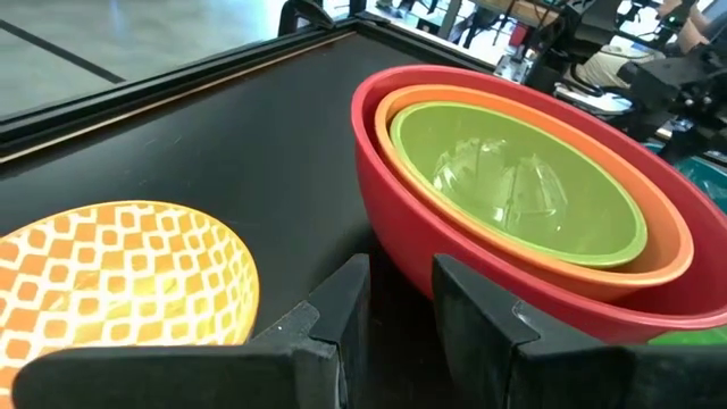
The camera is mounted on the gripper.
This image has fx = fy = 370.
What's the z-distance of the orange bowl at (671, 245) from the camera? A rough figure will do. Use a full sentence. The estimated depth of the orange bowl at (671, 245) from the camera is 22 centimetres.
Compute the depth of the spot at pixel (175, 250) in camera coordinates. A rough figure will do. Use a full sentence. From the viewpoint of this photo, the spot at pixel (175, 250) is 21 centimetres away.
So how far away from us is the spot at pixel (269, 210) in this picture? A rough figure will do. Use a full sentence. Measured from the camera, the spot at pixel (269, 210) is 29 centimetres away.
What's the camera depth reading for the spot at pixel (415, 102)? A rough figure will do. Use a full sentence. From where the picture was taken, the spot at pixel (415, 102) is about 28 centimetres away.
